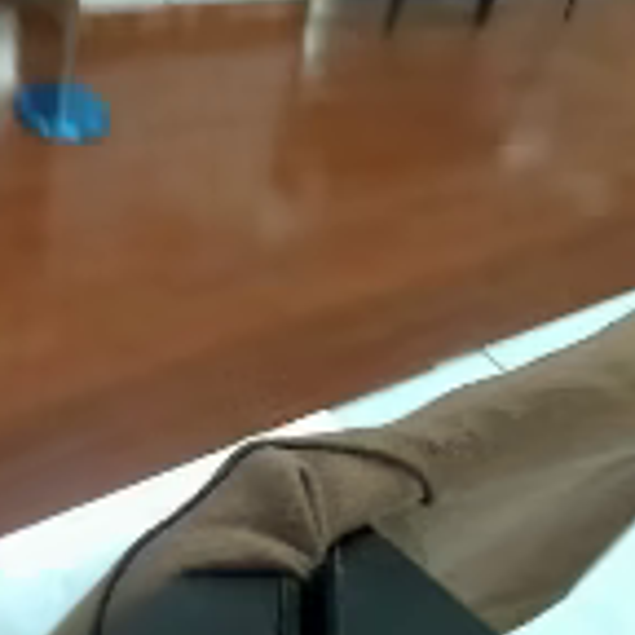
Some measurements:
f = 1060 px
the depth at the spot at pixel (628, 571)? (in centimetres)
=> 98.1
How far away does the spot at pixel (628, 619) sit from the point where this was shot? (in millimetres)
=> 936
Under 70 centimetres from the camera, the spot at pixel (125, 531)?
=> No
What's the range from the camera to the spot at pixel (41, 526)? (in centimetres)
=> 86.7
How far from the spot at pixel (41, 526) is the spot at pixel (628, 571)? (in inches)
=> 21.1
